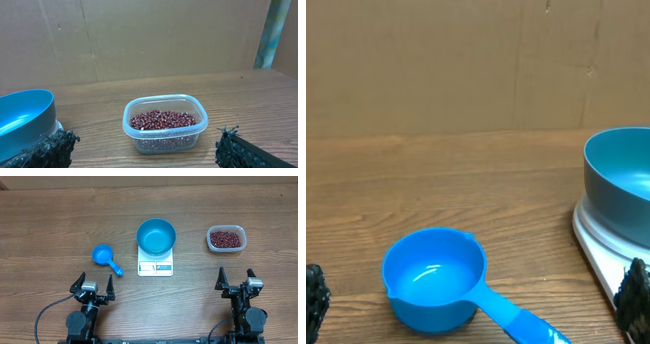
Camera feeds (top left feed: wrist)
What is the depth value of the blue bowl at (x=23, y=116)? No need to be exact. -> 36 cm.
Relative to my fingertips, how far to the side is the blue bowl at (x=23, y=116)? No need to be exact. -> 30 cm left.
